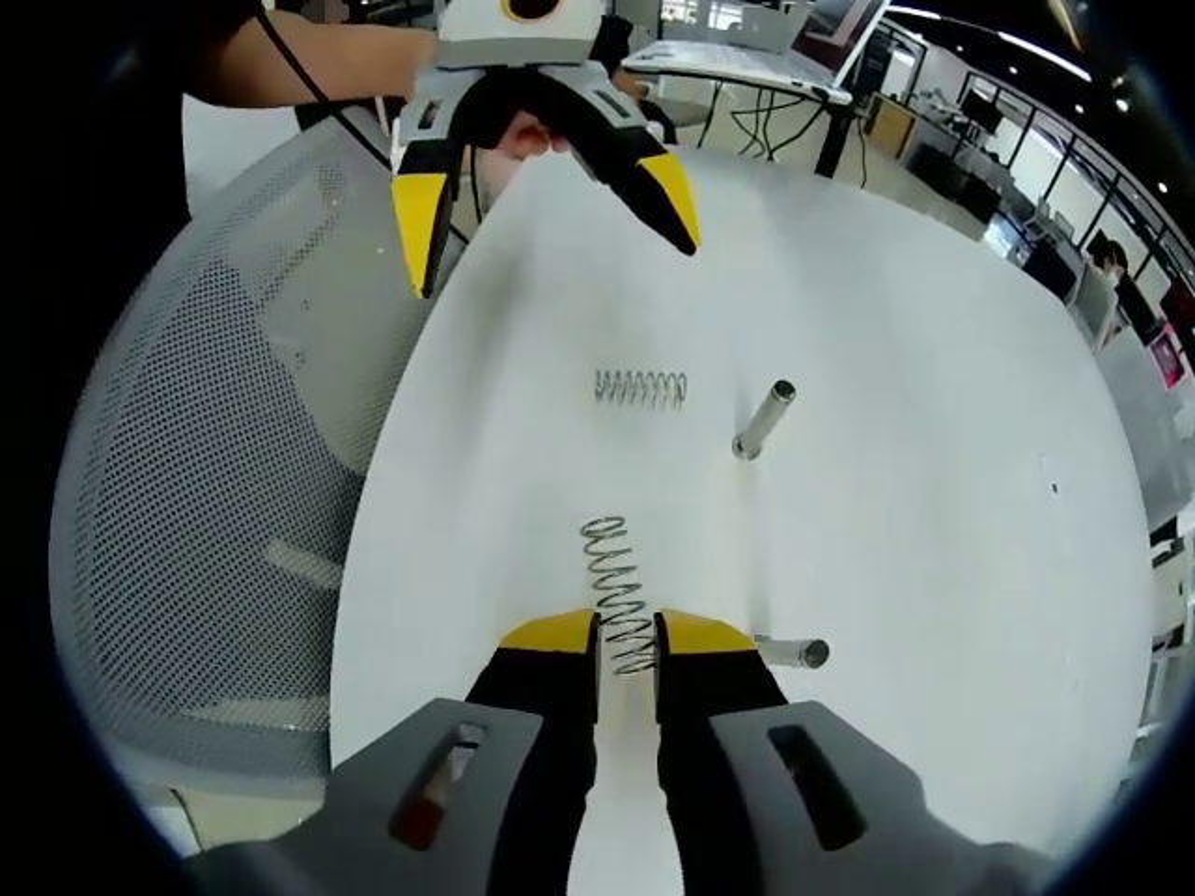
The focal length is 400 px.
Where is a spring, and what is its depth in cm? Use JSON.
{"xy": [624, 387], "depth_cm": 23.1}
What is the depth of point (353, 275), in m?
0.213
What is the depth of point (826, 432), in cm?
22.2
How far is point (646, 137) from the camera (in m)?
0.139
